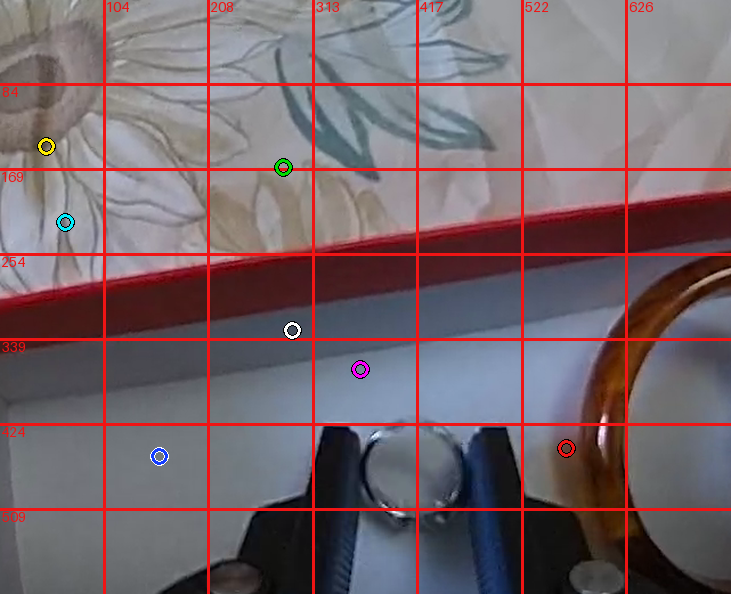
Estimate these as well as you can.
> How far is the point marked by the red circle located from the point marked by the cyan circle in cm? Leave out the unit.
11.7
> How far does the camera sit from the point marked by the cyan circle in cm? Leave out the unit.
14.6
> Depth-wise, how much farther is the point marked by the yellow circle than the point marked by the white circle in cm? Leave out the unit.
3.0
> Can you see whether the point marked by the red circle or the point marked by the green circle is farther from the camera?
point marked by the green circle
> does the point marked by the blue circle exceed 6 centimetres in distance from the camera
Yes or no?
yes
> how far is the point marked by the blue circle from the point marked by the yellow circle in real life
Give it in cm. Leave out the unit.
8.2
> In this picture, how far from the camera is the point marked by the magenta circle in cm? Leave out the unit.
13.7
